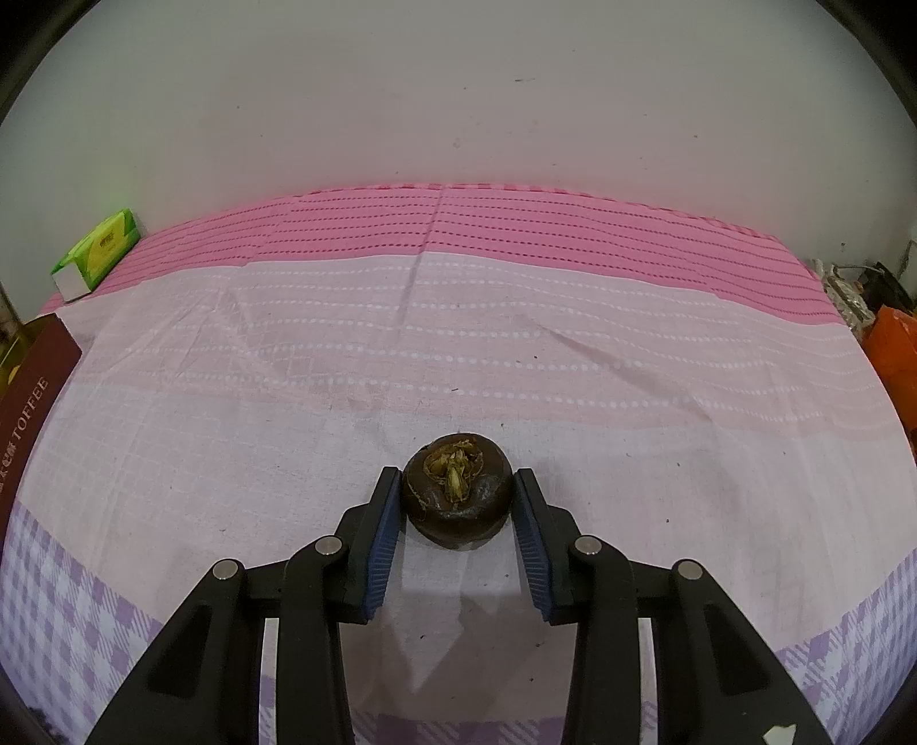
narrower than 5.7 centimeters, the dark brown fruit at x=457, y=485?
yes
Estimate the distance from the camera to the dark brown fruit at x=457, y=485. Use a full sentence.
The dark brown fruit at x=457, y=485 is at a depth of 10.4 centimeters.
